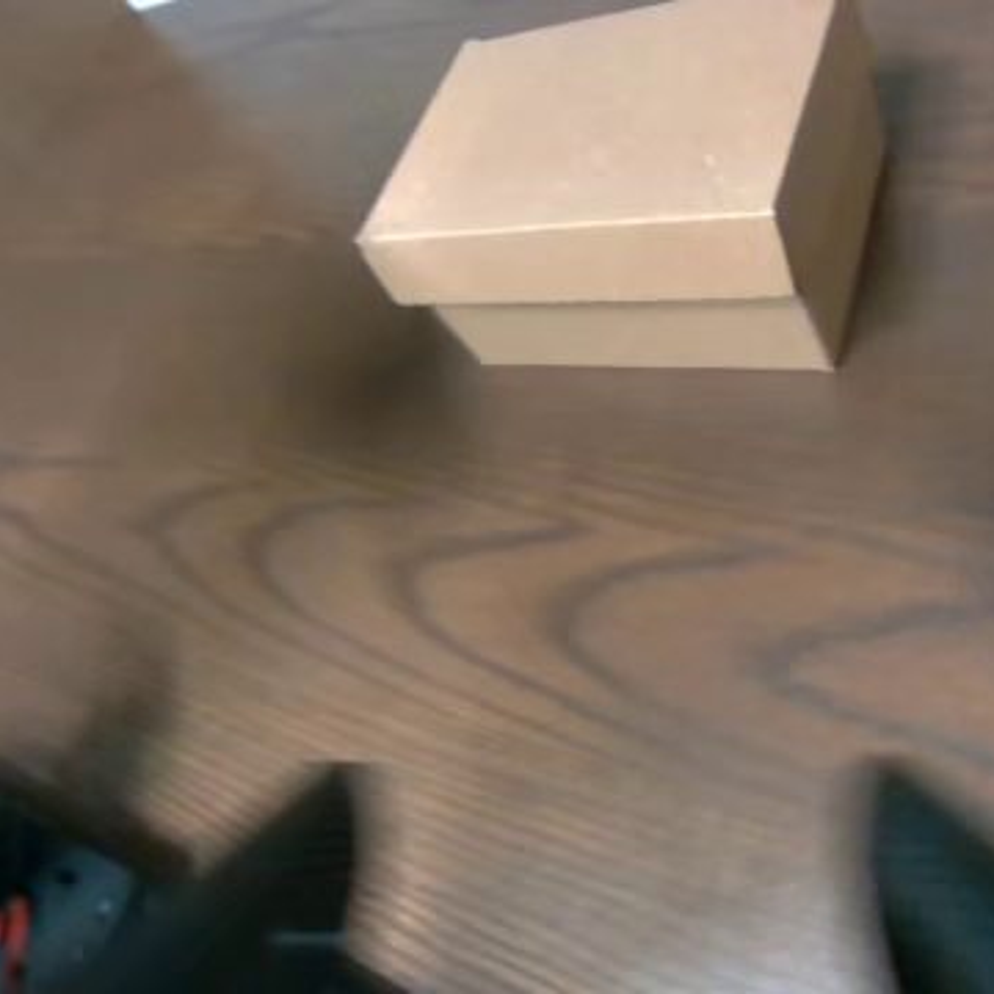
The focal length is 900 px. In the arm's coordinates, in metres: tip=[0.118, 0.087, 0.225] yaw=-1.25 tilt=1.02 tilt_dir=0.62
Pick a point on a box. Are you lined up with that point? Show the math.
Box: at (622, 211)
Where the gripper would land if lowered straight down: (926, 946)
Offset right in the picture ~ -0.056 m
Offset up in the picture ~ 0.243 m
Picture right, in the arm's axes = (cos(yaw), sin(yaw)) = (cos(-1.25), sin(-1.25)) = (0.315, -0.949)
Picture up, in the arm's axes = (-sin(yaw), cos(yaw)) = (0.949, 0.315)
Move = offset right * picture right + offset up * picture up = -0.056 * (0.315, -0.949) + 0.243 * (0.949, 0.315) = (0.213, 0.130) m
Target = tip + move = (0.118, 0.087) + (0.213, 0.130) = (0.331, 0.217) m
Length of the move = sqrt(0.213**2 + 0.130**2) = 0.250 m
Lined up (within 0.02 m)? 0.250 >= 0.02, so no
